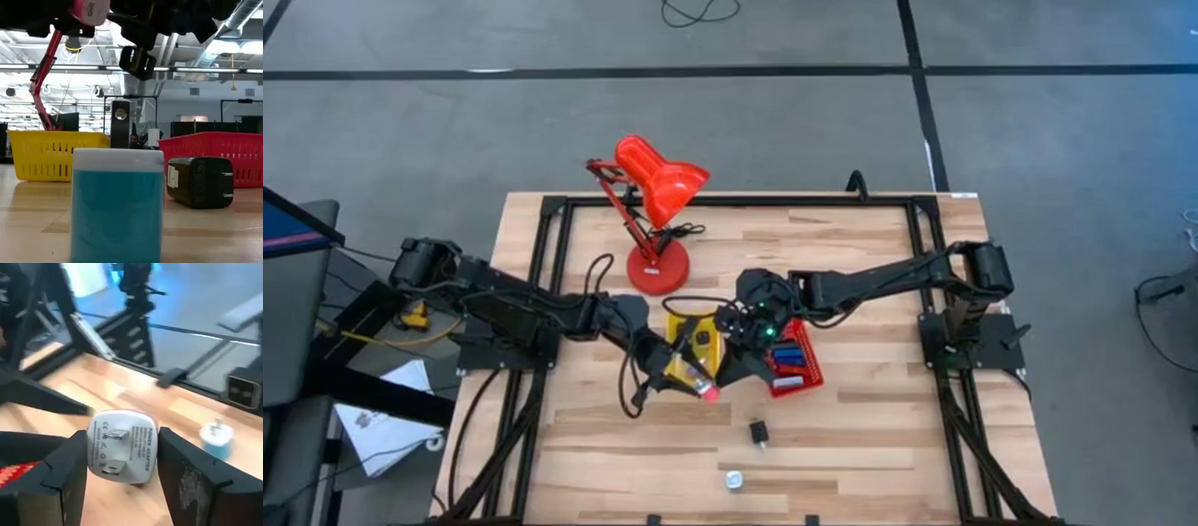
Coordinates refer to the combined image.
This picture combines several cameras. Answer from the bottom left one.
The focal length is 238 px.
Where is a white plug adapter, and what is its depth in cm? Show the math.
Position in the image: (121, 445)
Endpoints: (120, 482), (123, 409)
Span in pixels = √((123 - 120)² + (482 - 409)²) = 73 px
Actual span ≈ 2.9 cm
Distance from the camera = focal length × actual span / span in pixels = 238 × 2.9 / 73 = 9.5 cm
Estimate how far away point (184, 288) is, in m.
3.27
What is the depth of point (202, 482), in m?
0.06
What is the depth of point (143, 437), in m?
0.09
